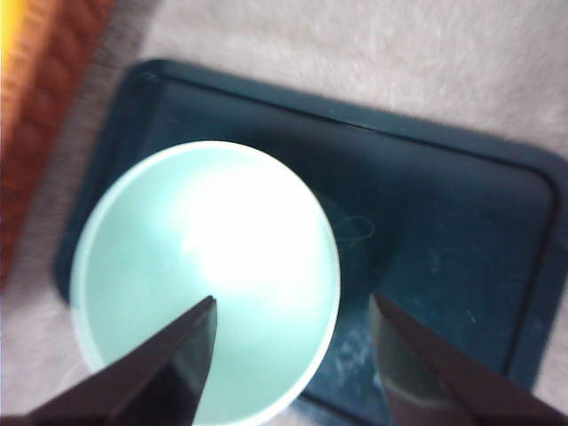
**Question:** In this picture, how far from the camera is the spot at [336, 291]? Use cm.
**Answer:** 15.4 centimetres

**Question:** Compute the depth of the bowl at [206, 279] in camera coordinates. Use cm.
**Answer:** 22.3 centimetres

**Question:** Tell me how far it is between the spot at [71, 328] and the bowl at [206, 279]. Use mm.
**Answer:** 100 millimetres

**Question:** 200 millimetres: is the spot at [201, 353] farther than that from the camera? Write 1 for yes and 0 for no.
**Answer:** 0

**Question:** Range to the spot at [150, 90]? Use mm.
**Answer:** 252 millimetres

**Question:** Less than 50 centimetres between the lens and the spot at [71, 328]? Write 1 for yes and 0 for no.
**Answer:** 1

